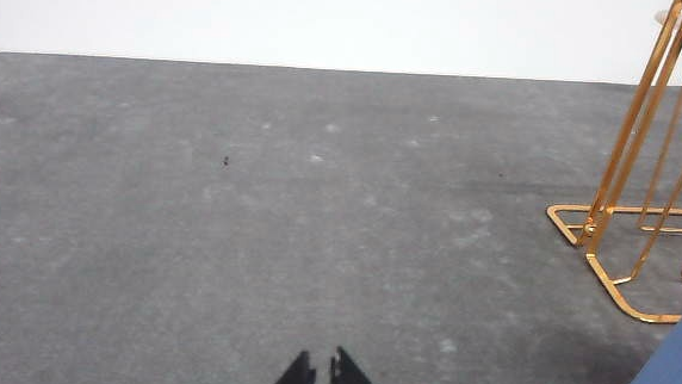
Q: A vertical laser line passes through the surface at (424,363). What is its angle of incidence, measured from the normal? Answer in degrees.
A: 0
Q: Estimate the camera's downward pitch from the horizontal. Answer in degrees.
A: 28
